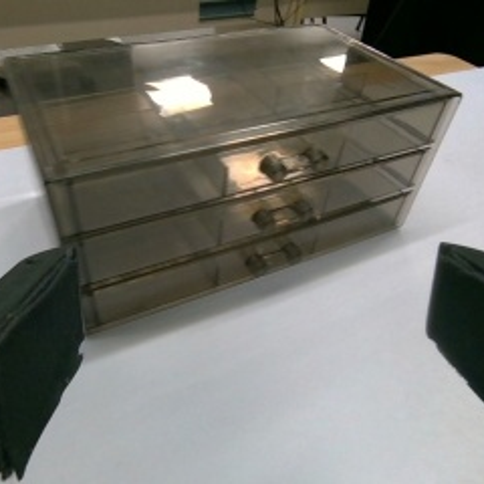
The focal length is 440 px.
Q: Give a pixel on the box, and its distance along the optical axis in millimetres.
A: (224, 122), 209 millimeters
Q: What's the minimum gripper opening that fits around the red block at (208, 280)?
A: can't see any red block
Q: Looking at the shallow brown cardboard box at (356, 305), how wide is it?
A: no shallow brown cardboard box in view
